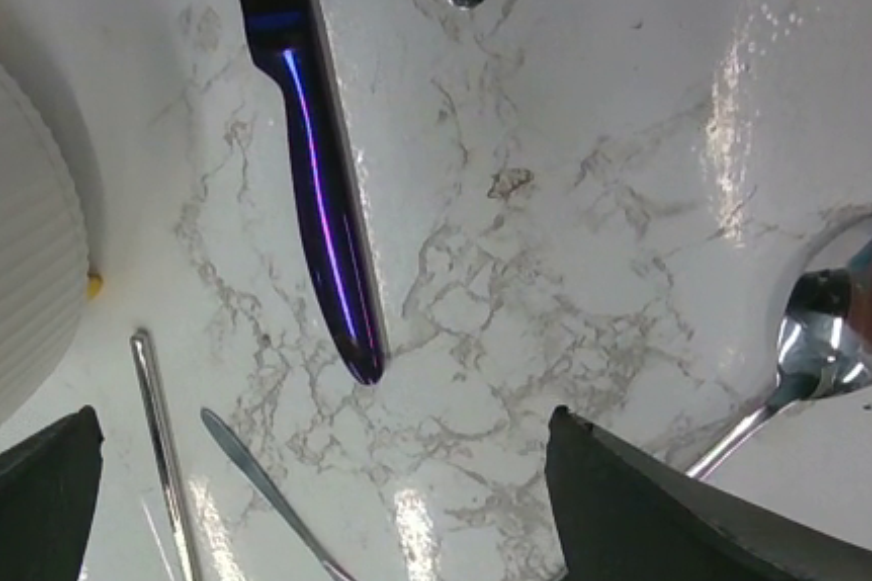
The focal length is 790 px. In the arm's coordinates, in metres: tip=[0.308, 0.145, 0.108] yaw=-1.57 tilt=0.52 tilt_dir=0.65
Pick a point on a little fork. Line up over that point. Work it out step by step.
Little fork: at (280, 501)
Going straight down, the gripper lands at: (428, 253)
Error right in the picture ≈ -0.052 m
Error up in the picture ≈ -0.106 m
Picture right, in the arm's axes = (cos(yaw), sin(yaw)) = (cos(-1.57), sin(-1.57)) = (0.001, -1.000)
Picture up, in the arm's axes = (-sin(yaw), cos(yaw)) = (1.000, 0.001)
Move = error right × picture right + error up × picture up = -0.052 × (0.001, -1.000) + (-0.106) × (1.000, 0.001) = (-0.106, 0.052) m
New position = tip + move = (0.308, 0.145) + (-0.106, 0.052) = (0.202, 0.197) m
Length of the move = √((-0.106)² + 0.052²) = 0.118 m
Lined up already (within 0.02 m)? 0.118 ≥ 0.02, so no
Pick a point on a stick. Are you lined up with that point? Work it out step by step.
Stick: at (172, 501)
Going straight down, the gripper lands at: (428, 253)
Error right in the picture ≈ -0.097 m
Error up in the picture ≈ -0.115 m
Picture right, in the arm's axes = (cos(yaw), sin(yaw)) = (cos(-1.57), sin(-1.57)) = (0.001, -1.000)
Picture up, in the arm's axes = (-sin(yaw), cos(yaw)) = (1.000, 0.001)
Move = error right × picture right + error up × picture up = -0.097 × (0.001, -1.000) + (-0.115) × (1.000, 0.001) = (-0.115, 0.097) m
New position = tip + move = (0.308, 0.145) + (-0.115, 0.097) = (0.193, 0.242) m
Length of the move = √((-0.115)² + 0.097²) = 0.150 m
Lined up (within 0.02 m)? 0.150 ≥ 0.02, so no
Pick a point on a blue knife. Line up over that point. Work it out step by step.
Blue knife: at (314, 179)
Going straight down, the gripper lands at: (428, 253)
Error right in the picture ≈ -0.033 m
Error up in the picture ≈ 0.021 m
Picture right, in the arm's axes = (cos(yaw), sin(yaw)) = (cos(-1.57), sin(-1.57)) = (0.001, -1.000)
Picture up, in the arm's axes = (-sin(yaw), cos(yaw)) = (1.000, 0.001)
Move = error right × picture right + error up × picture up = -0.033 × (0.001, -1.000) + 0.021 × (1.000, 0.001) = (0.021, 0.033) m
New position = tip + move = (0.308, 0.145) + (0.021, 0.033) = (0.329, 0.178) m
Length of the move = √(0.021² + 0.033²) = 0.039 m
Lined up already (within 0.02 m)? 0.039 ≥ 0.02, so no
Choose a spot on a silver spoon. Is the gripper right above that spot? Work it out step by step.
Silver spoon: at (870, 290)
Going straight down, the gripper lands at: (428, 253)
Error right in the picture ≈ 0.112 m
Error up in the picture ≈ 0.005 m (measured parallel to the ground, though from here the point appears below the landing spot)
Picture right, in the arm's axes = (cos(yaw), sin(yaw)) = (cos(-1.57), sin(-1.57)) = (0.001, -1.000)
Picture up, in the arm's axes = (-sin(yaw), cos(yaw)) = (1.000, 0.001)
Move = error right × picture right + error up × picture up = 0.112 × (0.001, -1.000) + 0.005 × (1.000, 0.001) = (0.005, -0.112) m
New position = tip + move = (0.308, 0.145) + (0.005, -0.112) = (0.313, 0.033) m
Length of the move = √(0.005² + (-0.112)²) = 0.112 m
Lined up (within 0.02 m)? 0.112 ≥ 0.02, so no
